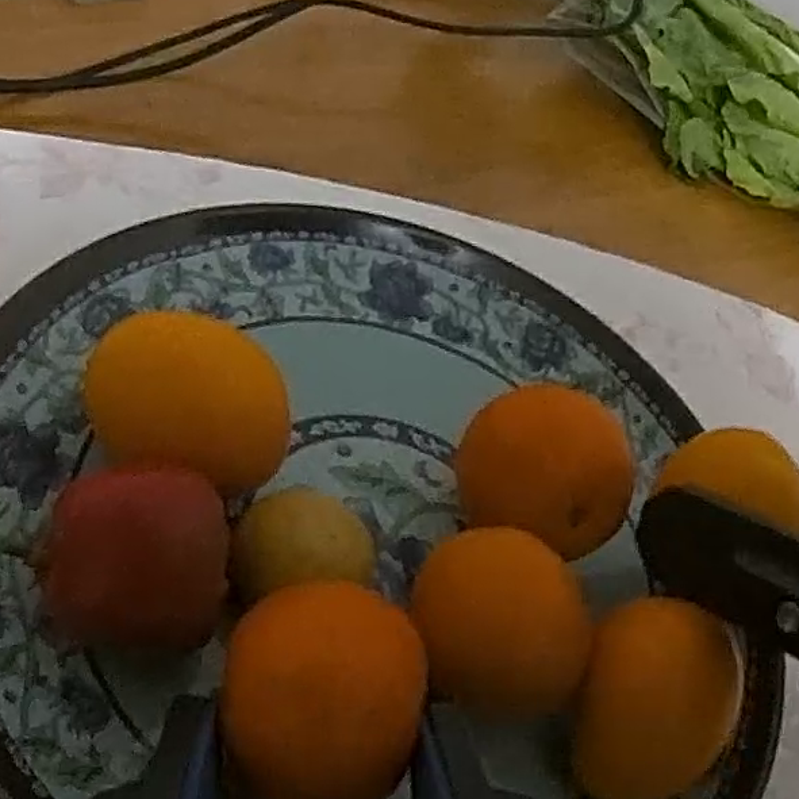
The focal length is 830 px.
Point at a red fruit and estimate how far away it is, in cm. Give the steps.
Pixel: (135, 548)
Endpoints: (40, 551), (226, 563)
Size in the image = sqrt((226 - 40)**2 + (563 - 551)**2) = 186 px
Physical size ~ 2.9 cm
Distance = focal length * physical size / size in the image = 830 * 2.9 / 186 = 12.9 cm
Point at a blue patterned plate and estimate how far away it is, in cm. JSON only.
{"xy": [391, 329], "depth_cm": 19.8}
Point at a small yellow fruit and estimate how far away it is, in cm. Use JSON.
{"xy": [292, 536], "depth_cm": 13.6}
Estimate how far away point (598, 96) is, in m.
0.360
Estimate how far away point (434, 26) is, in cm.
30.9
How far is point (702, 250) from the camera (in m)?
0.296
